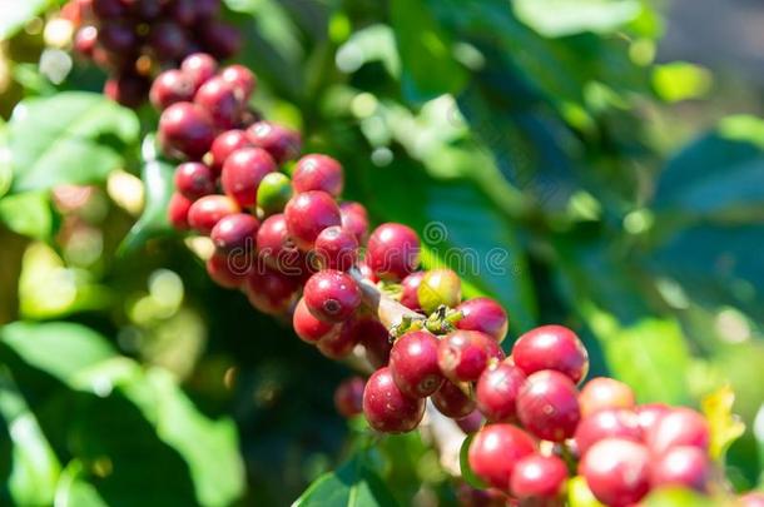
Please give distance of the ripe red coffee cherry near x=551, y=352 from the green leaf near x=68, y=139. In mm, please. Reply in plain English.
The ripe red coffee cherry near x=551, y=352 and the green leaf near x=68, y=139 are 180 mm apart.
Pick the farther one: the ripe red coffee cherry near x=551, y=352 or the green leaf near x=68, y=139. Reply in plain English.
Between the ripe red coffee cherry near x=551, y=352 and the green leaf near x=68, y=139, the one lying at greater depth is the green leaf.
How far is the surface at x=95, y=232 beyond the surface at x=501, y=398 as seen from the camera, in mm? Reply in plain English.
Taking the surface at x=501, y=398 as the reference, the surface at x=95, y=232 is farther away by 257 mm.
Compute the depth of the surface at x=178, y=396 in camera coordinates. In mm, please. Reply in plain English.
By my estimate, the surface at x=178, y=396 is 494 mm from the camera.
What's the 3D distance the surface at x=501, y=398 to the surface at x=74, y=219, in mm? Reply in plain English.
From the surface at x=501, y=398 to the surface at x=74, y=219 it is 295 mm.
The surface at x=74, y=219 closer than 900 mm to the lens? Reply YES or NO.
YES.
Judging from the image, how far is the surface at x=178, y=396 from the surface at x=95, y=232, in mm? Reply in plain English.
Going straight from the surface at x=178, y=396 to the surface at x=95, y=232 covers 120 mm.
